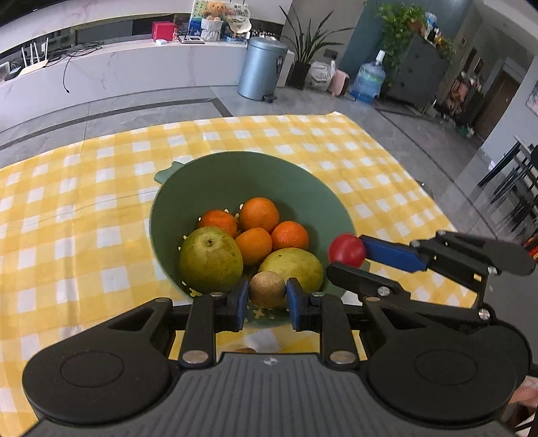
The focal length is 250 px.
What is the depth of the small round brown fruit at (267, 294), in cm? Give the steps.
Physical size ≈ 2.2 cm
Edge pixels: (267, 270), (267, 308)
Size in the image = 308 − 270 = 38 px
Depth = focal length × physical size ÷ size in the image = 250 × 2.2 ÷ 38 = 14.5 cm
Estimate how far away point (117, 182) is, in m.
0.302
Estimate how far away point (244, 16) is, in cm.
129.1
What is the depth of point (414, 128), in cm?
220.8
